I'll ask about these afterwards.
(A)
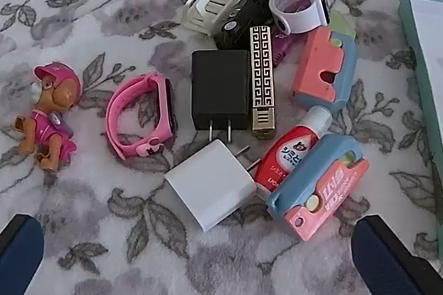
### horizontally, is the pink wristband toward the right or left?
left

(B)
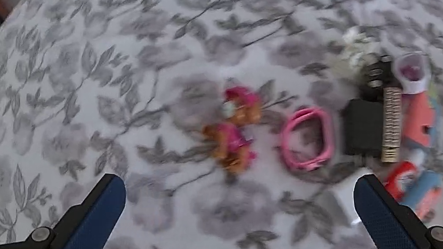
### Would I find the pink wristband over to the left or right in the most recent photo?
right

